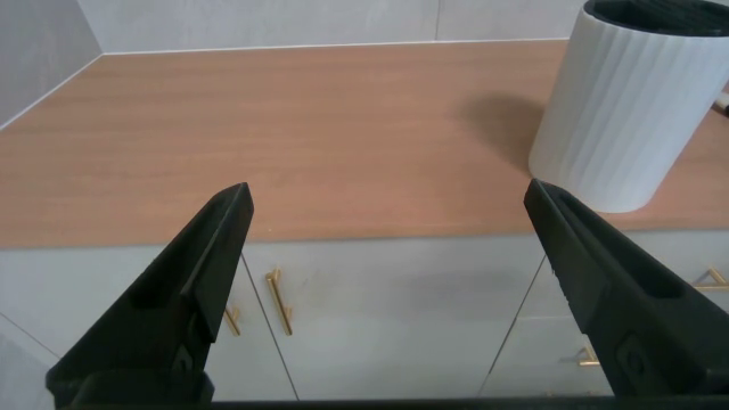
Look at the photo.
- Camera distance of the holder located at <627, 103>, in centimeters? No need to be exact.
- 32 cm
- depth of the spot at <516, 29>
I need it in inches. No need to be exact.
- 31 in
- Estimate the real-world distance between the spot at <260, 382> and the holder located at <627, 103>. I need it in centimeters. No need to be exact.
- 79 cm
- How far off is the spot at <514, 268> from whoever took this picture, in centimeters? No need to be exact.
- 47 cm
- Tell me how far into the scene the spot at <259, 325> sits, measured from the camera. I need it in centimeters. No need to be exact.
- 57 cm
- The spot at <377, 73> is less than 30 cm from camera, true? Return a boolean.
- False
